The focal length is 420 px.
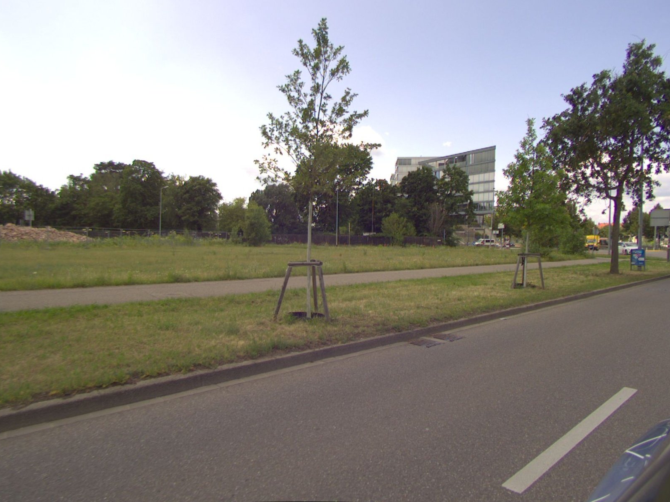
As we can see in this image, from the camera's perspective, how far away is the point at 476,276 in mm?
17464

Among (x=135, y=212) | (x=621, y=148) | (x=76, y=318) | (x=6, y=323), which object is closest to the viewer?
(x=6, y=323)

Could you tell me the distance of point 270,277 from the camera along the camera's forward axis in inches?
577

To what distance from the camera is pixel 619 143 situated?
22.3 meters

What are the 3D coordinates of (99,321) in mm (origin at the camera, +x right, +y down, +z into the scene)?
(-4079, 1177, 6938)

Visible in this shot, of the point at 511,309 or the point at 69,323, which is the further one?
the point at 511,309

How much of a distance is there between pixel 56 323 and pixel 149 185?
257 ft

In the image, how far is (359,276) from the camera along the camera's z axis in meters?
16.1

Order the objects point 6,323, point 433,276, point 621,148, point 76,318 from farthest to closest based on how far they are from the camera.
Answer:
point 621,148 → point 433,276 → point 76,318 → point 6,323

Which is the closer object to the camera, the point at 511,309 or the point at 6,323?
the point at 6,323

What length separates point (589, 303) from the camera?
37.5 feet

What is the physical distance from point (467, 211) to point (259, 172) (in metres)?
76.8

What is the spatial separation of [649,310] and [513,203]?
15.5 ft

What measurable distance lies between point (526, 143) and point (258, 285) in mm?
9731

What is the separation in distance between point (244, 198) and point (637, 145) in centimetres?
6433

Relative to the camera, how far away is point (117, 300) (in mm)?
8871

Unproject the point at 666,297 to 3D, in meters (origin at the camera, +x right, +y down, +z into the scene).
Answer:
(9.69, 1.32, 13.00)

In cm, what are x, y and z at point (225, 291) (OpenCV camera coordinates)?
(-292, 103, 1090)

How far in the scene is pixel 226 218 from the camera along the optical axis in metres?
75.0

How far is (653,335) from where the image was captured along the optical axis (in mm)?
7526

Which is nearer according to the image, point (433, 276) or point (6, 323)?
point (6, 323)

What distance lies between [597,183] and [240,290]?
19602 mm

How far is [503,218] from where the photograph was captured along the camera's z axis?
14.4 metres
